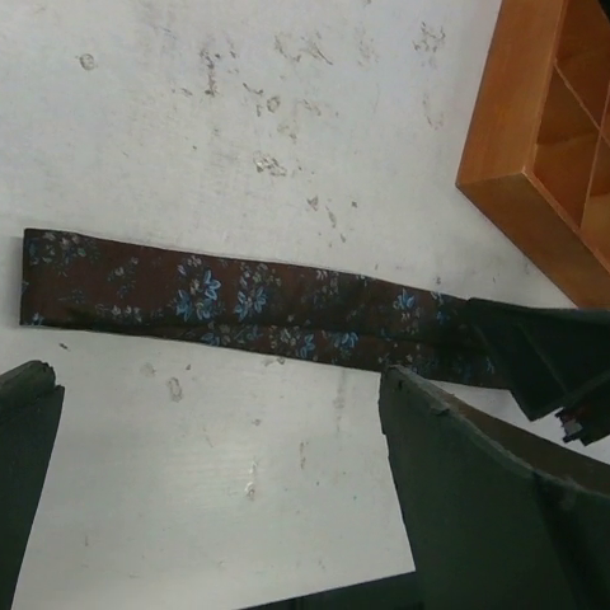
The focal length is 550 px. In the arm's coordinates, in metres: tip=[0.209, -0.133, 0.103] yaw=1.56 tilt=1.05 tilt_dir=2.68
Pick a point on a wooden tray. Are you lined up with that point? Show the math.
Wooden tray: at (572, 155)
Where the gripper would land, going straight down: (81, 354)
Error right in the image ~ 0.367 m
Error up in the image ~ 0.142 m
Image right, in the arm's axes = (cos(yaw), sin(yaw)) = (cos(1.56), sin(1.56)) = (0.011, 1.000)
Image up, in the arm's axes = (-sin(yaw), cos(yaw)) = (-1.000, 0.011)
Move = error right * image right + error up * image up = 0.367 * (0.011, 1.000) + 0.142 * (-1.000, 0.011) = (-0.138, 0.369) m
New position = tip + move = (0.209, -0.133) + (-0.138, 0.369) = (0.071, 0.236) m
Length of the move = sqrt((-0.138)**2 + 0.369**2) = 0.394 m
Lined up (within 0.02 m)? 0.394 >= 0.02, so no
